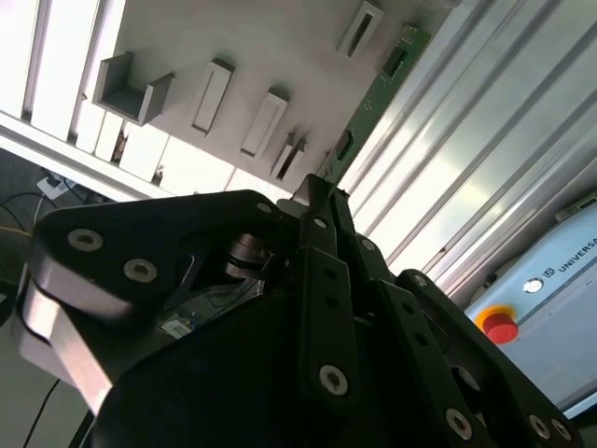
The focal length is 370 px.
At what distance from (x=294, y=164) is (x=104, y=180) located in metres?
0.19

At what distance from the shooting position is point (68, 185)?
50.00 inches

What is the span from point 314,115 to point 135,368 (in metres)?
0.27

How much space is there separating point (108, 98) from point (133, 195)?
0.361ft

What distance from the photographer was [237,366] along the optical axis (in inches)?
2.58

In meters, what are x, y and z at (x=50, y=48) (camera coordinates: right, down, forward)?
(-0.194, -0.137, 0.287)

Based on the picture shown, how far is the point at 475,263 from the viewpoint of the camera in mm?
376

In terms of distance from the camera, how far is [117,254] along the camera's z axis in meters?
0.07

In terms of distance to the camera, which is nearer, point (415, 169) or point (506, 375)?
point (506, 375)

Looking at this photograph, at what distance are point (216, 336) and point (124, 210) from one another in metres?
0.04

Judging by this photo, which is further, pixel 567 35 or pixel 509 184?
pixel 509 184

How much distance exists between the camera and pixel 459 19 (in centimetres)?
26.5

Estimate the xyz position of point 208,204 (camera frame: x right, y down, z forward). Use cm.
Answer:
(-2.4, -0.5, 10.1)

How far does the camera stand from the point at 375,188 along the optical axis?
1.111 ft

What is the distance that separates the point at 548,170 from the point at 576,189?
36 millimetres

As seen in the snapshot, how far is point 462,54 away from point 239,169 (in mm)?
202

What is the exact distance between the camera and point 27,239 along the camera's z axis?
142.1 cm

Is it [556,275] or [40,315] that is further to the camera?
[556,275]

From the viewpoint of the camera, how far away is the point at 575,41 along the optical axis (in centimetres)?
26.9

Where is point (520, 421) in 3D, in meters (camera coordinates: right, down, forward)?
(0.048, 0.043, 0.079)

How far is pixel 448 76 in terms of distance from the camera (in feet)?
0.94

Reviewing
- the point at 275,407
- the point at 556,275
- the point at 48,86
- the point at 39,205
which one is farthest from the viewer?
the point at 39,205

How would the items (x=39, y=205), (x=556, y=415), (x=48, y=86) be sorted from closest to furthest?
(x=556, y=415)
(x=48, y=86)
(x=39, y=205)
